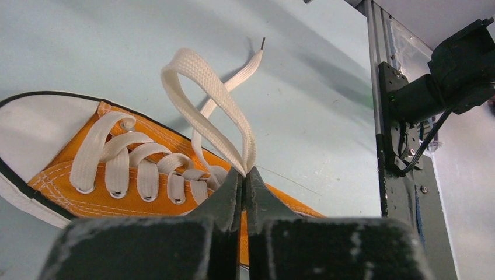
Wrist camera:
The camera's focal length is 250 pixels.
1. keeping the gripper still, which horizontal direction in the frame should the white toe cap located at (x=44, y=119) go to line up with it?
right
2. Is the shoe situated within 6 cm of the tips of the gripper's fingers, straight-line?
no
3. In the photo, compared with the shoe, is the white toe cap located at (x=44, y=119) down or up?
up
4. Advancing 0.8 cm: do the gripper fingertips stop short of the white toe cap located at (x=44, y=119)?
yes
